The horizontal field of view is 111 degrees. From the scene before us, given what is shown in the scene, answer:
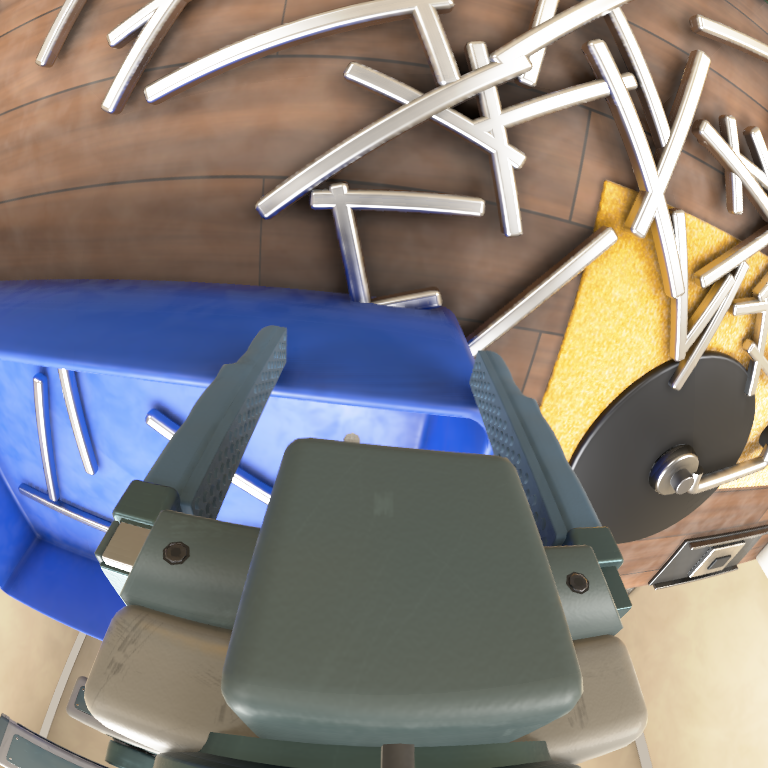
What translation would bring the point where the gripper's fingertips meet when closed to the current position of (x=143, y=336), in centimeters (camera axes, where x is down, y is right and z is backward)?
(-1.3, -12.8, -1.7)

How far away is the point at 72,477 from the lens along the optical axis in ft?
1.254

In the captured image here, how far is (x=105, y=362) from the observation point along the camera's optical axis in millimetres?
158

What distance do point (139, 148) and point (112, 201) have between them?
0.161 ft

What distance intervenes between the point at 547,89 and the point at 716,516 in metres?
0.621

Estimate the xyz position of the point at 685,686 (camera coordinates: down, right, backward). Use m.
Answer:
(1.539, 1.534, -1.164)

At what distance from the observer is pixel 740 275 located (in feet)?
0.785

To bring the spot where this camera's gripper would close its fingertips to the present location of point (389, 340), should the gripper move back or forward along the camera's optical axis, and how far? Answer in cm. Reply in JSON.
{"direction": "forward", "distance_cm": 4.7}

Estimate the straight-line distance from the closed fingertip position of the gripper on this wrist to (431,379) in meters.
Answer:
0.029

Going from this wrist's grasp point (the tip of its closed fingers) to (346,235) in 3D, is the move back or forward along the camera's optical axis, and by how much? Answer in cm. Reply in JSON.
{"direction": "forward", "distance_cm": 7.4}

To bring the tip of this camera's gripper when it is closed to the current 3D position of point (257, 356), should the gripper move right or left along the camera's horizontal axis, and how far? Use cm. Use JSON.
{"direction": "left", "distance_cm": 4.3}

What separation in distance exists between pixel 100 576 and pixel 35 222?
20.13 inches

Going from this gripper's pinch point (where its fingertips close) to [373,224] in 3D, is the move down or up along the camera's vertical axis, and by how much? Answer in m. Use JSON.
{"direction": "up", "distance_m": 0.098}

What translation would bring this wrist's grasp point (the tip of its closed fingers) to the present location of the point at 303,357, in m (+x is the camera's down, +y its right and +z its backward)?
(0.000, -0.037, -0.017)

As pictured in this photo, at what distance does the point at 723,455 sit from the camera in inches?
13.99

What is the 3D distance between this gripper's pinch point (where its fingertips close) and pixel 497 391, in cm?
5.5

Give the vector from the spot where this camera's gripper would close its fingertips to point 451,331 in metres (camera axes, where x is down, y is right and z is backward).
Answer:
(-0.020, 0.043, -0.072)

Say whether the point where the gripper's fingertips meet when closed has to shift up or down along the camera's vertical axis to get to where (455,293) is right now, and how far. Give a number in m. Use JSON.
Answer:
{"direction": "up", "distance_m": 0.055}

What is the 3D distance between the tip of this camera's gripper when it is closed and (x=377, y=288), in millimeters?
128

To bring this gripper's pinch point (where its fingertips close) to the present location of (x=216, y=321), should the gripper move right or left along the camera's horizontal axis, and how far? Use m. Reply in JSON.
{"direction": "left", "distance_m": 0.095}
